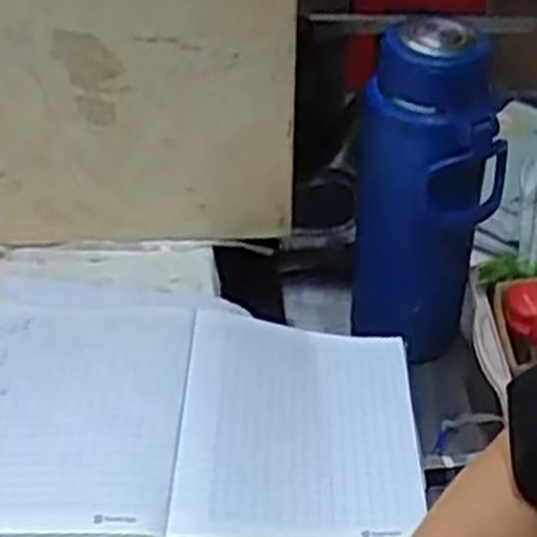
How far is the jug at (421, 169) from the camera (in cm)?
78.6
